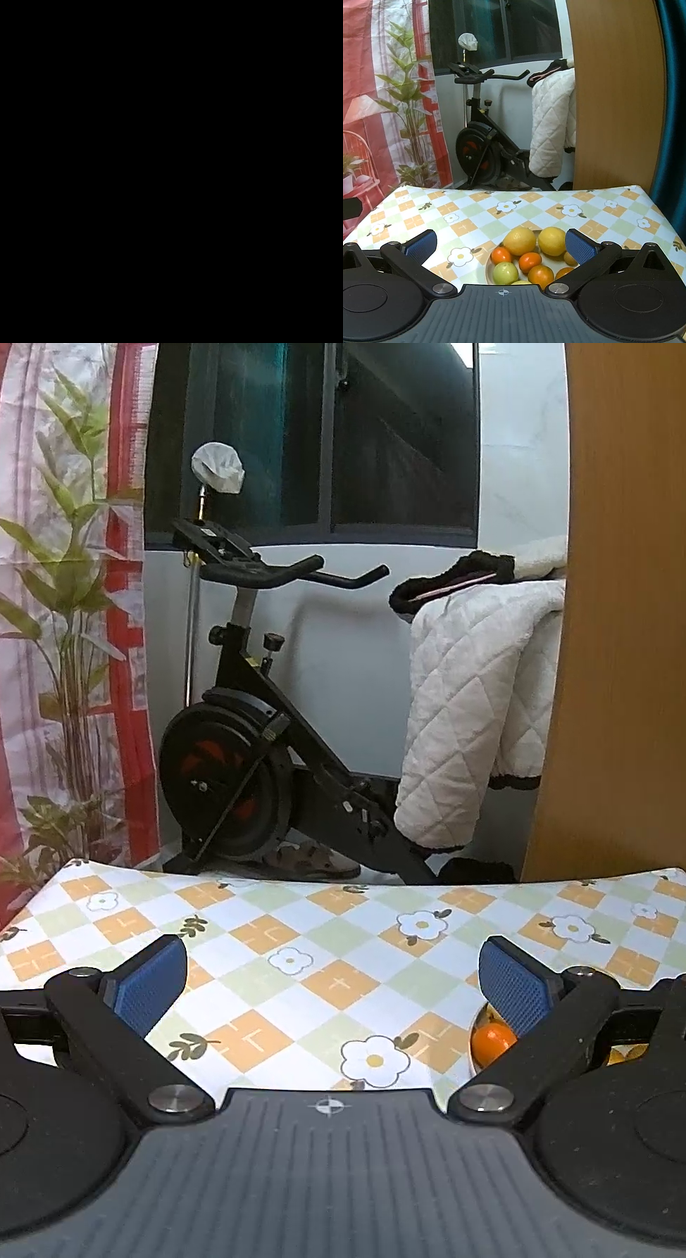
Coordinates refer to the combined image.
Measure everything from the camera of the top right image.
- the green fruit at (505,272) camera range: 0.29 m
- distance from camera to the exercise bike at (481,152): 1.39 m
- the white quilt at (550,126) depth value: 0.83 m
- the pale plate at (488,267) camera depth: 0.33 m
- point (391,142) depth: 0.92 m
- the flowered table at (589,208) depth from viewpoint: 0.50 m
